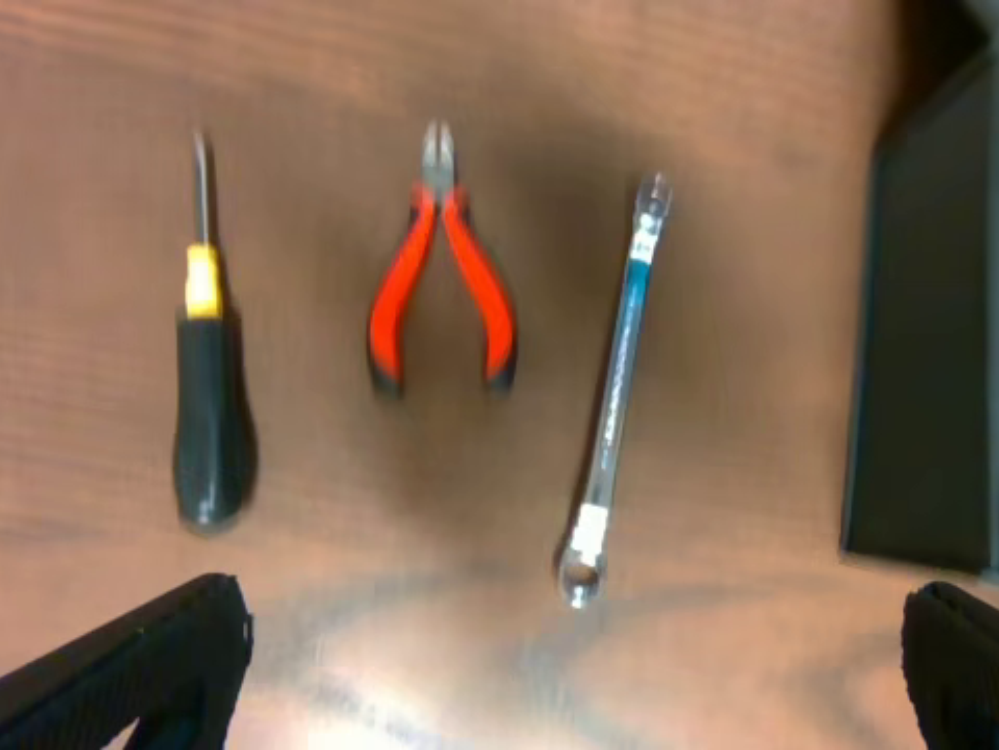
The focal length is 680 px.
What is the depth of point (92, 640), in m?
0.071
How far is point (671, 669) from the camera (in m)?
0.249
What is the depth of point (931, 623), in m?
0.089
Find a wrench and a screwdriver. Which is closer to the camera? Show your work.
Wrench: at (581, 563), depth ≈ 25.0 cm
Screwdriver: at (215, 434), depth ≈ 22.7 cm
Comparison: 22.7 < 25.0
Closer: screwdriver
